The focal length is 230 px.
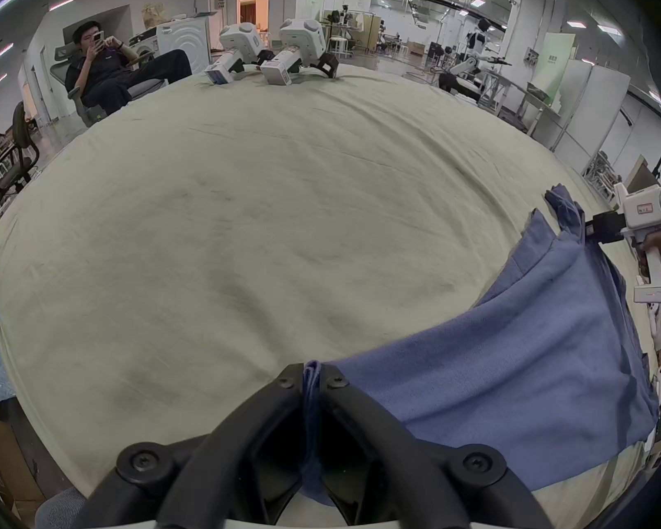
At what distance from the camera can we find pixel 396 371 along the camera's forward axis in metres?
0.122

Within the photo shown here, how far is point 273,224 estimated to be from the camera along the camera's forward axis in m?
0.174

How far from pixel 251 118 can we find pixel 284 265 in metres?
0.267

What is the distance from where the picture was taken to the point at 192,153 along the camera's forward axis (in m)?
0.223

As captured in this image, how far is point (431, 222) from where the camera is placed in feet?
0.650

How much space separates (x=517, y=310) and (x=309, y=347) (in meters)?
0.165

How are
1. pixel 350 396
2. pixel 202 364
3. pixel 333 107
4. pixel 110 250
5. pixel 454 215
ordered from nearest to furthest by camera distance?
pixel 350 396
pixel 202 364
pixel 110 250
pixel 454 215
pixel 333 107

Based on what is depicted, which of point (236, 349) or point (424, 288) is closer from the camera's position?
point (236, 349)

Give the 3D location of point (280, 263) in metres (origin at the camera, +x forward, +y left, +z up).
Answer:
(0.155, 0.034, 0.001)

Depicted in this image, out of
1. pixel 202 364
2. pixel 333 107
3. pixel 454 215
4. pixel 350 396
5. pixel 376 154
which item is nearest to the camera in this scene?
pixel 350 396

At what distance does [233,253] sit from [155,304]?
66mm

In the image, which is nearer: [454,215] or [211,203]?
[211,203]

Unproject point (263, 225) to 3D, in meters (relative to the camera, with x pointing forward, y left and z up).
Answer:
(0.172, 0.051, 0.031)

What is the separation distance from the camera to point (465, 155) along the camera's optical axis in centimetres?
30.5

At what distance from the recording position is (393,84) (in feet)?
1.772

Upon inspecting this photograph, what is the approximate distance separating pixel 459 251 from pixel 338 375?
0.504 ft

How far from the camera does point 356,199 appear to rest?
202mm

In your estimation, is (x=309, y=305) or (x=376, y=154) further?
(x=376, y=154)

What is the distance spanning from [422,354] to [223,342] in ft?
0.387

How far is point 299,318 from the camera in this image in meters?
0.136

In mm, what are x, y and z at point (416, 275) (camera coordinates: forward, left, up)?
(164, -63, -8)

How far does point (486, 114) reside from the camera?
0.595 metres

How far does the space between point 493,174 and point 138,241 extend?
45.4cm
